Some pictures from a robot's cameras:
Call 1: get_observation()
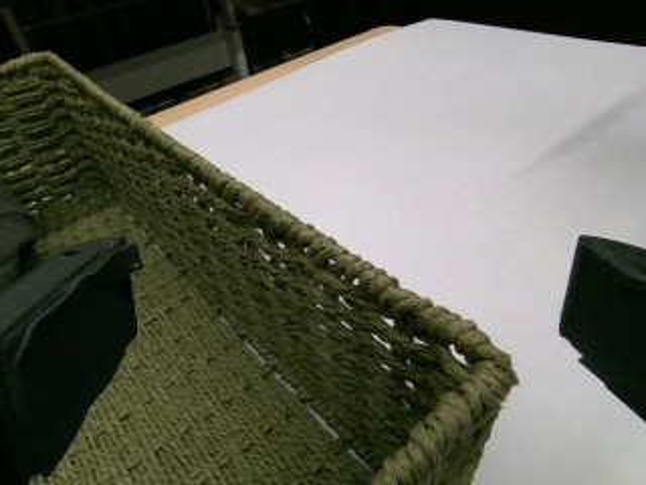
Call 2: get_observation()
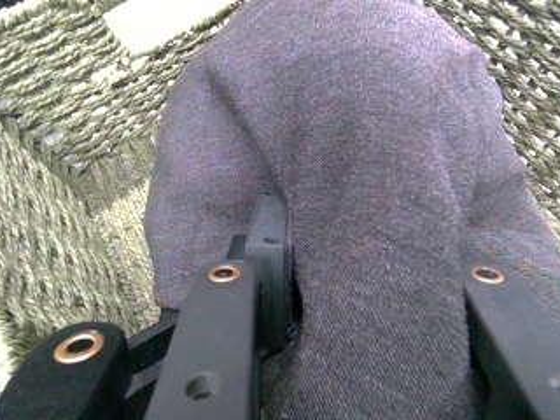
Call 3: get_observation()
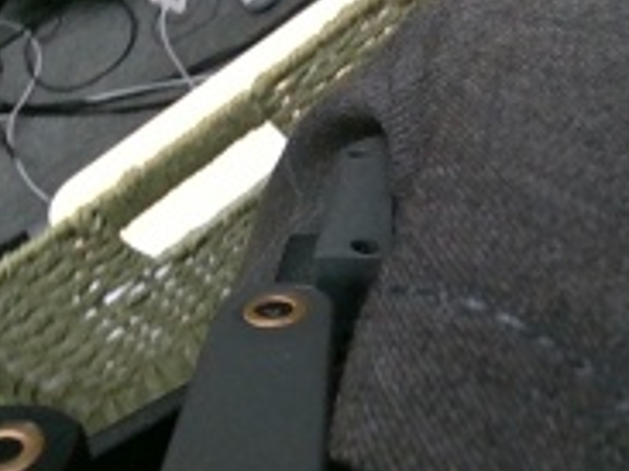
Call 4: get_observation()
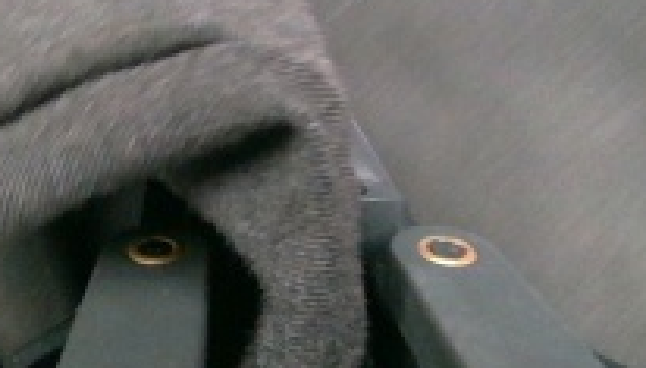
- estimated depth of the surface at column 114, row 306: 0.067 m
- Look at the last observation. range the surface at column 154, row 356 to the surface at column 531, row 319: 0.036 m
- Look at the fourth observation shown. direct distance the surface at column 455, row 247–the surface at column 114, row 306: 0.040 m
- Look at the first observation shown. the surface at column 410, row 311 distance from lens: 0.104 m
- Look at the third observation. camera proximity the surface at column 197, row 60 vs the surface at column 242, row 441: the surface at column 242, row 441
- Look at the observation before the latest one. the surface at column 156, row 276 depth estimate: 0.366 m
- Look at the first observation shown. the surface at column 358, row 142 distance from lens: 0.412 m
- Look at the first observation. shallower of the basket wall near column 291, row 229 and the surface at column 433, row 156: the basket wall near column 291, row 229
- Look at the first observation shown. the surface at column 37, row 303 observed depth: 0.065 m
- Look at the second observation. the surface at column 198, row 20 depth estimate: 0.243 m
